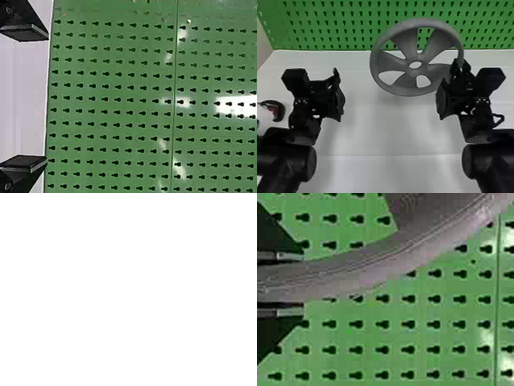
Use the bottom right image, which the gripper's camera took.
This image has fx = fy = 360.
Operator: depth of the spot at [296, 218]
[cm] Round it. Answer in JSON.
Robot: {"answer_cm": 70}
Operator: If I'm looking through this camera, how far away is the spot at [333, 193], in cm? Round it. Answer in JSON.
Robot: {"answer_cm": 71}
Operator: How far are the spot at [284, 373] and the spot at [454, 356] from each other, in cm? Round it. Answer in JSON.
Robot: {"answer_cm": 32}
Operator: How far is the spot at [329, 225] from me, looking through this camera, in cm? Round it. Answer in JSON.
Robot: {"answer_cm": 70}
